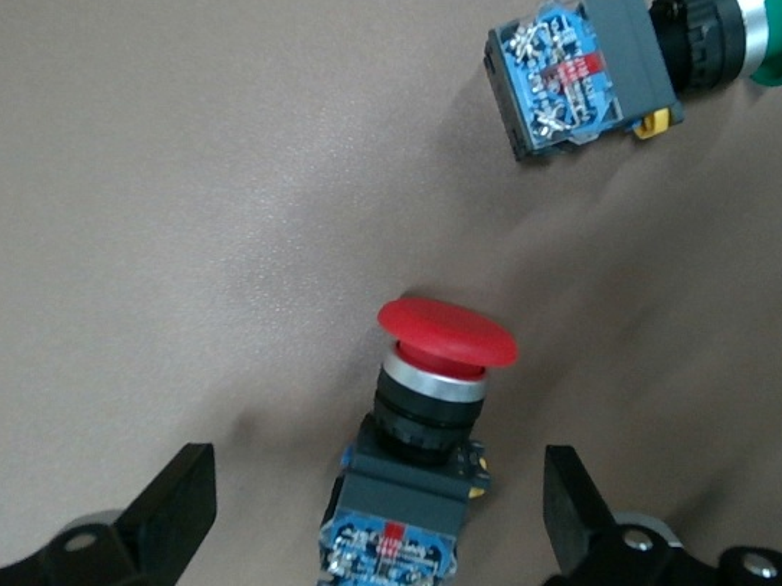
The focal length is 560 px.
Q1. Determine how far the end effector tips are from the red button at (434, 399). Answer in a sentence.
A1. The distance separating the red button at (434, 399) from the fingertips is 1.4 inches.

